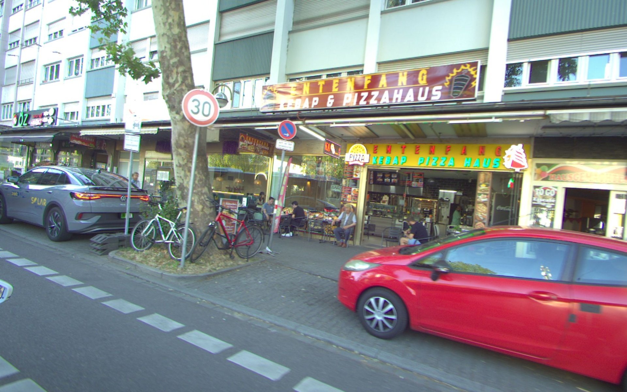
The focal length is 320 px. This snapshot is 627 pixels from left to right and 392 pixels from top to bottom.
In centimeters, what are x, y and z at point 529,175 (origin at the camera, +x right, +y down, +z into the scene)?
(533, -70, 801)

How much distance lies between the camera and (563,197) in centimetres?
773

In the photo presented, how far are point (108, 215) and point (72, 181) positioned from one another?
1.17 metres

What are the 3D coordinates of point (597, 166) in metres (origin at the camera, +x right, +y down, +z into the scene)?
(6.49, -0.84, 7.41)

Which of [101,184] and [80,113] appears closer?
[101,184]

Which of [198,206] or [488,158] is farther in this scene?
[488,158]

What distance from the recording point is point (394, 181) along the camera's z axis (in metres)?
13.1

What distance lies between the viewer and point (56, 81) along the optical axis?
843 inches

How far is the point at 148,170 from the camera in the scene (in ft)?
53.7

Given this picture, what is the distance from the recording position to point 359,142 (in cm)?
1027

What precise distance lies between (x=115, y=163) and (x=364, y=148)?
14.5 meters

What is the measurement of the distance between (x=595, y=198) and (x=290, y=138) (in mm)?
11591

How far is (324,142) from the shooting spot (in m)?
11.0

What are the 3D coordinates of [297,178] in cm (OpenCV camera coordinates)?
(-70, -99, 1273)

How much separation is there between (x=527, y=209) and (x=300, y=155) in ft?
22.9

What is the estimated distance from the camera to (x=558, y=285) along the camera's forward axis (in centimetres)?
305

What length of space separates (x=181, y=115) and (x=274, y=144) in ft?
21.3

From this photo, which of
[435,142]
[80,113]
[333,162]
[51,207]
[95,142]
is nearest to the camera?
[51,207]

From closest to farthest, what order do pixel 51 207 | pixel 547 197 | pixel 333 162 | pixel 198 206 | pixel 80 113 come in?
pixel 198 206, pixel 51 207, pixel 547 197, pixel 333 162, pixel 80 113

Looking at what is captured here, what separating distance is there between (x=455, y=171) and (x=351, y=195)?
3.15 m

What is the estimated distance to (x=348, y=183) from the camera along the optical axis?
1051 centimetres

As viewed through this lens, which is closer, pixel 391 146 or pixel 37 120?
pixel 391 146

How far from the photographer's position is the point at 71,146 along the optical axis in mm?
19924
